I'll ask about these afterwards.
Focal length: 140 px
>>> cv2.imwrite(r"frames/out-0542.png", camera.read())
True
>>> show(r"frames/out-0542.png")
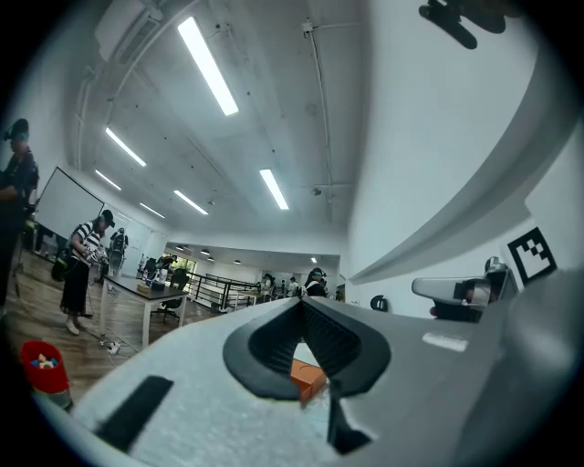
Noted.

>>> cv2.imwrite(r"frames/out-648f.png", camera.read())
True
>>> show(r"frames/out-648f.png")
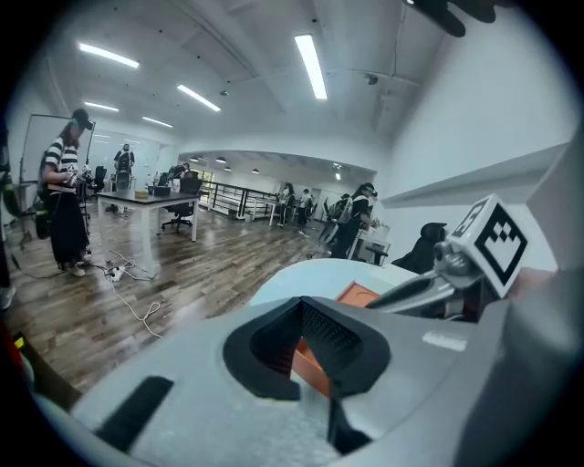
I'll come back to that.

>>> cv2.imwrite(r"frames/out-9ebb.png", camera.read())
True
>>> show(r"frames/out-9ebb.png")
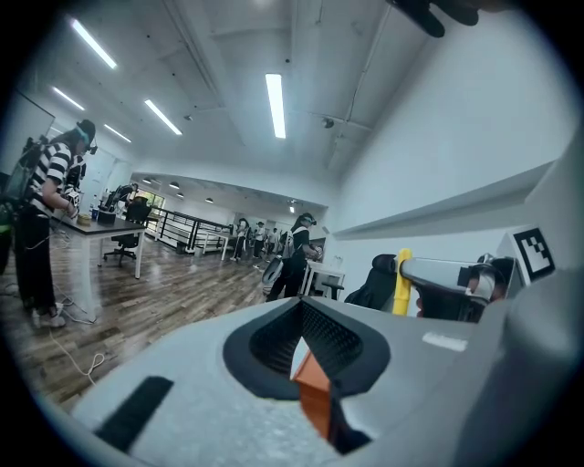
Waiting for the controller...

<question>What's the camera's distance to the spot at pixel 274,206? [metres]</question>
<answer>4.92 m.</answer>
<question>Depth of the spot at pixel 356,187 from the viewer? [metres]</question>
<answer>2.18 m.</answer>
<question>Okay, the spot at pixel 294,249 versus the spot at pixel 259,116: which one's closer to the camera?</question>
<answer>The spot at pixel 294,249.</answer>
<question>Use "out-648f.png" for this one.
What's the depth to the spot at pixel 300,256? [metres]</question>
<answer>2.49 m.</answer>
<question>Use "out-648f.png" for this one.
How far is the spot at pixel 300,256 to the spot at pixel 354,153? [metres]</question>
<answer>2.64 m.</answer>
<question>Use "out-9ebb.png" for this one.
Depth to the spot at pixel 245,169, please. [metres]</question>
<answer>3.43 m.</answer>
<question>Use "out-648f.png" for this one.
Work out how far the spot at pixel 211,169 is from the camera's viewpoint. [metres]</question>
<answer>4.78 m.</answer>
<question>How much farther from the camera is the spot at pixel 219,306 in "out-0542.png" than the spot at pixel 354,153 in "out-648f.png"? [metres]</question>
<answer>0.73 m.</answer>
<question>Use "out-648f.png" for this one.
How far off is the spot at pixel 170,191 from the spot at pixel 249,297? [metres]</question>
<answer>1.57 m.</answer>
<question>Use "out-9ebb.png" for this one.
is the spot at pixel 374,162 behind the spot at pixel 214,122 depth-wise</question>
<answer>No.</answer>
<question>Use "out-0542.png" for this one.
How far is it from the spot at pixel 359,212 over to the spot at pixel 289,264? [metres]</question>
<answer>3.96 m.</answer>
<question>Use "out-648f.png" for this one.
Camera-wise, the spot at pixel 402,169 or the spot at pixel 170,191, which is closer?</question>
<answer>The spot at pixel 170,191.</answer>
